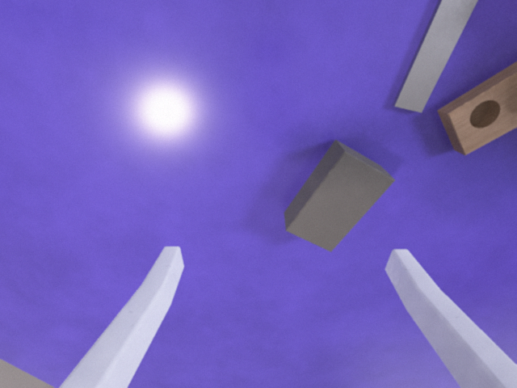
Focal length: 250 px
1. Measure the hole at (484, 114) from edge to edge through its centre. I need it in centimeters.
1.7
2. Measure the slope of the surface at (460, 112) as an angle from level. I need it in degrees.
1
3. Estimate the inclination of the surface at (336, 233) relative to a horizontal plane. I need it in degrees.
0
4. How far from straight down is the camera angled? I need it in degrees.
28
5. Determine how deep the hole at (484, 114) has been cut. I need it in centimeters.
0.9
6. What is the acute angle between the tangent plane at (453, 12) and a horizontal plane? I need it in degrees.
0
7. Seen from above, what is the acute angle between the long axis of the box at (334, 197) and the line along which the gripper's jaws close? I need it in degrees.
62
